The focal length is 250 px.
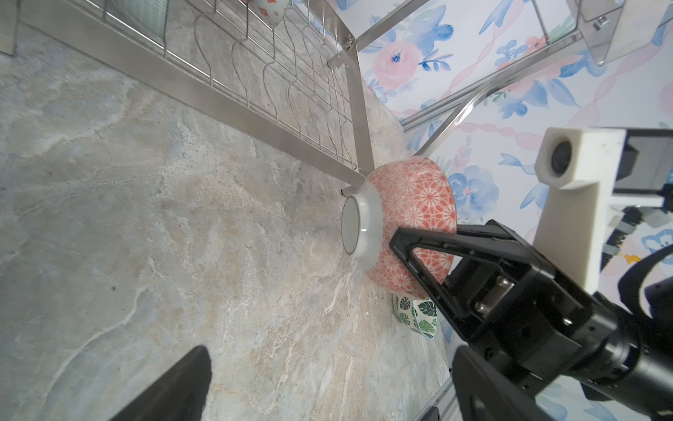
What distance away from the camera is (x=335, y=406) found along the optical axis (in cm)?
30.9

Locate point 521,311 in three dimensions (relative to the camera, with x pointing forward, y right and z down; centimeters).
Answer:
(15.1, 11.1, 5.7)

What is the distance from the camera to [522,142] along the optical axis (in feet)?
2.30

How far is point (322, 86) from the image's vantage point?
1.575 feet

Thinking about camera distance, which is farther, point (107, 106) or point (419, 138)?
point (419, 138)

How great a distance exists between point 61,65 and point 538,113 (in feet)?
3.00

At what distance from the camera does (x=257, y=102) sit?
332 mm

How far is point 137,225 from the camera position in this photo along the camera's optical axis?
0.19 metres

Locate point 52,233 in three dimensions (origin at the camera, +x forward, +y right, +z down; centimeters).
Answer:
(15.7, -17.9, 1.3)

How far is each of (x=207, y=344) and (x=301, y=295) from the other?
4.67 inches

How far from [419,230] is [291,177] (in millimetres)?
222

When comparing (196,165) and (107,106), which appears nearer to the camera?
(107,106)

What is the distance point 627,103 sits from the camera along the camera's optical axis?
0.58m

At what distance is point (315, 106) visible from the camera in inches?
17.36

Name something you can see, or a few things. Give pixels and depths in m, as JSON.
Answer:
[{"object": "coral flower bowl", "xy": [416, 205], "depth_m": 0.176}]

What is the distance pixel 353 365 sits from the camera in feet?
1.17

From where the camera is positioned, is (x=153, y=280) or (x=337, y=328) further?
(x=337, y=328)

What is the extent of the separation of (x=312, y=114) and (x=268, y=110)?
0.10 metres
